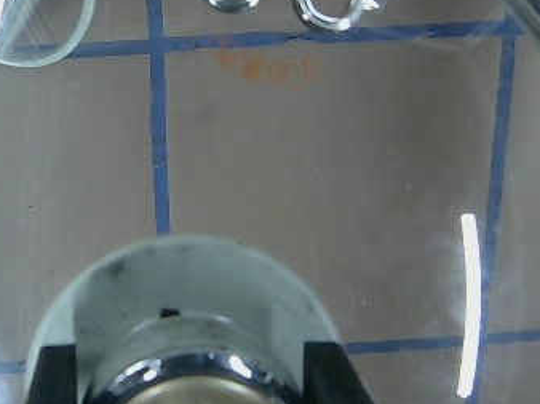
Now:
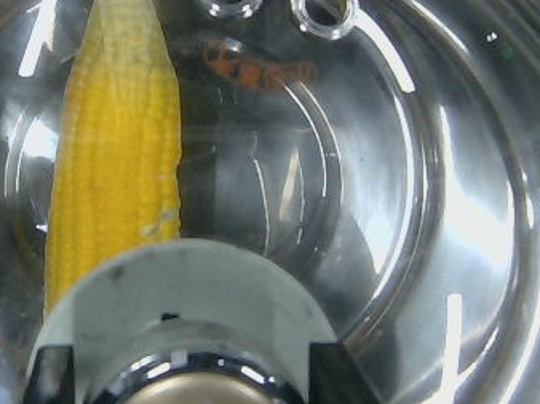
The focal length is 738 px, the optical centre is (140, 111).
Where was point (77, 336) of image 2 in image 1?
moved
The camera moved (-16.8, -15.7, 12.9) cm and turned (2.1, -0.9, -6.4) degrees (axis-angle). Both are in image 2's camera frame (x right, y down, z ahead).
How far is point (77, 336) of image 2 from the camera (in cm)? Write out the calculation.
Same point in image 1: it moved, so can't triangulate
Depth by eye ≈ 15.3 cm
